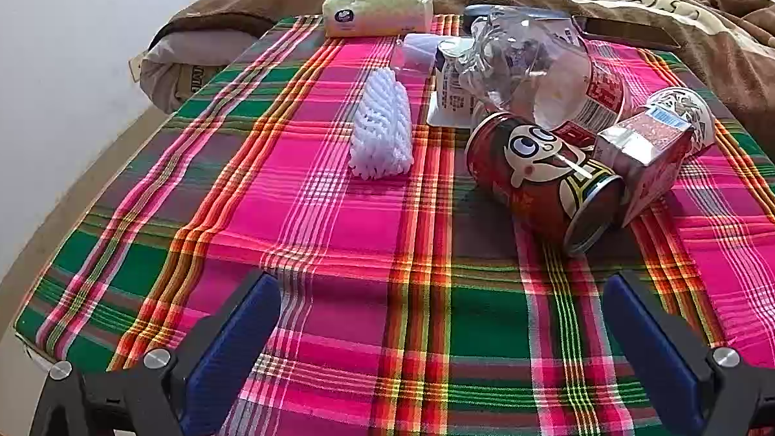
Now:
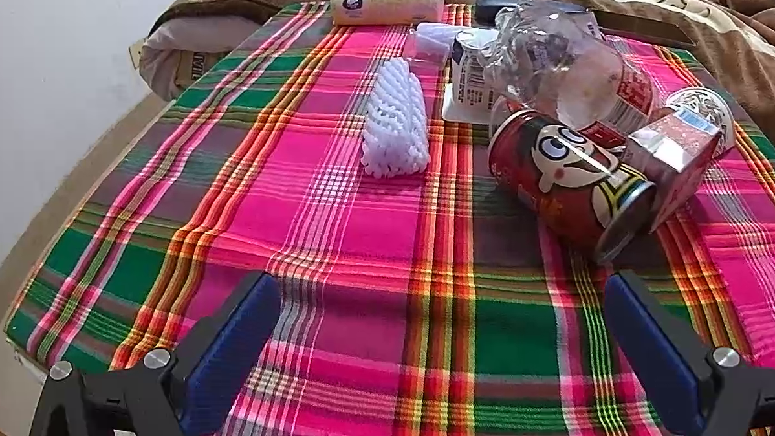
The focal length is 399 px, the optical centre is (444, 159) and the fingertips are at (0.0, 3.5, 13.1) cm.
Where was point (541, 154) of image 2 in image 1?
[512, 152]
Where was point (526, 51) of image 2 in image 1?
[504, 57]
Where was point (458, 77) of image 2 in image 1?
[441, 84]
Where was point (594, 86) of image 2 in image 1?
[567, 88]
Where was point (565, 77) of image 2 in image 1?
[539, 81]
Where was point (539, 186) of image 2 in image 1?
[511, 182]
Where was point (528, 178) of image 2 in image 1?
[501, 175]
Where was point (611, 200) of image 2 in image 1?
[576, 192]
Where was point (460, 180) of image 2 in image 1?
[442, 180]
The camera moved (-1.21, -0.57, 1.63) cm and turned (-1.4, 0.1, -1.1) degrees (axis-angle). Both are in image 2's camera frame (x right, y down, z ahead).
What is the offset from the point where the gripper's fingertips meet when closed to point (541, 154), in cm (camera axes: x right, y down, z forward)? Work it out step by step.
In image 1: (512, 152)
Lens distortion: small
Corrected for the turn = (512, 152) rotated by (1.4, -0.1, 1.1) degrees = (512, 144)
Disparity in x = 512 - 541 = -29 px
Pixels from centre = 512 - 444 = 68 px
Depth = (focal length · move right - pixels from centre · move ahead) / disparity = (399 · (-1.21) - 68 · 1.63) / (-29) = (-482.79 - 110.84) / (-29) = -593.63 / (-29) = 20.5 cm
Right of the camera = (x - centre x) · depth / focal length = (541 - 444) · 20.5 / 399 = 5.0 cm
Down from the camera = (y - centre y) · depth / focal length = (154 - 159) · 20.5 / 399 = -0.3 cm
Offset = (right, down, depth) - fingertips = (5.0, -0.3, 20.5) - (0.0, 3.5, 13.1) = (5.0, -3.8, 7.4) cm
Would the fingertips close on that exact spot? no
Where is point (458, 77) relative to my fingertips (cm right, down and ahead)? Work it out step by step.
In image 1: (441, 84)
Lens distortion: small
Corrected for the turn = (441, 84) rotated by (1.4, -0.1, 1.1) degrees = (442, 74)
Disparity in x = 442 - 458 = -16 px
Pixels from centre = 442 - 444 = -2 px
Depth = (focal length · move right - pixels from centre · move ahead) / disparity = (399 · (-1.21) - (-2) · 1.63) / (-16) = (-482.79 - (-3.26)) / (-16) = -479.53 / (-16) = 30.0 cm
Right of the camera = (x - centre x) · depth / focal length = (458 - 444) · 30.0 / 399 = 1.1 cm
Down from the camera = (y - centre y) · depth / focal length = (77 - 159) · 30.0 / 399 = -6.2 cm
Offset = (right, down, depth) - fingertips = (1.1, -6.2, 30.0) - (0.0, 3.5, 13.1) = (1.1, -9.7, 16.9) cm
Would the fingertips close on that exact spot? no
